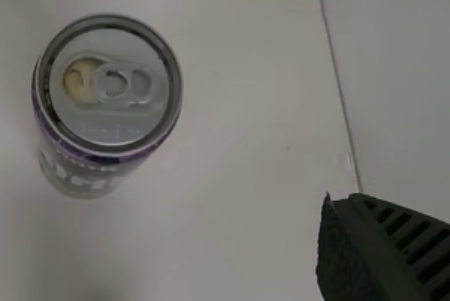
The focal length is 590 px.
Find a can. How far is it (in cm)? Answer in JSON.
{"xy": [108, 80], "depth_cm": 21.5}
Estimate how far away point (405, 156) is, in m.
0.346
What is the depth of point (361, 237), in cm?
9.8
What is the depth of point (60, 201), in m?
0.355
